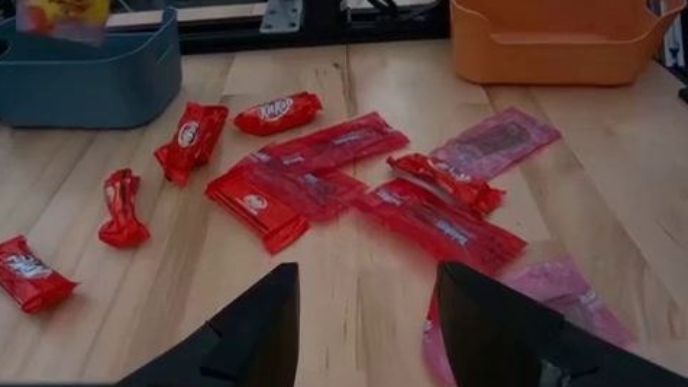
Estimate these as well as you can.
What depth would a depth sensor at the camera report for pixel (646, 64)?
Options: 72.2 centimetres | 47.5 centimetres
47.5 centimetres
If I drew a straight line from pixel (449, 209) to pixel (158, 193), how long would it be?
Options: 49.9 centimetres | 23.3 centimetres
23.3 centimetres
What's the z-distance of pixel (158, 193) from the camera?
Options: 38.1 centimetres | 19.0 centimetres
38.1 centimetres
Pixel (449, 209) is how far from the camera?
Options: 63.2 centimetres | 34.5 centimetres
34.5 centimetres
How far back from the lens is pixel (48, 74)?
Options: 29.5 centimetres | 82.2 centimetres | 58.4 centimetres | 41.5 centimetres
41.5 centimetres
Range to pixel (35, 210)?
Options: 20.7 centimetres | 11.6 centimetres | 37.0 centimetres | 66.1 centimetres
37.0 centimetres
